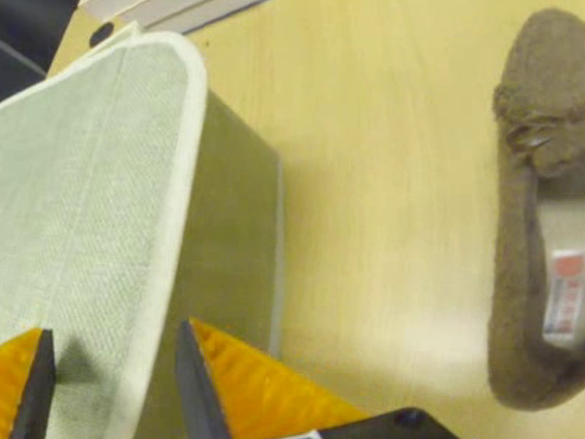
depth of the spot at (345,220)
Close to 31.4 cm.
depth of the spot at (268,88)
Close to 40.0 cm.
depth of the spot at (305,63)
Close to 39.1 cm.
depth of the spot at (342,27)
Close to 38.7 cm.
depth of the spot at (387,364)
Close to 26.0 cm.
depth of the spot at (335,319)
Close to 28.8 cm.
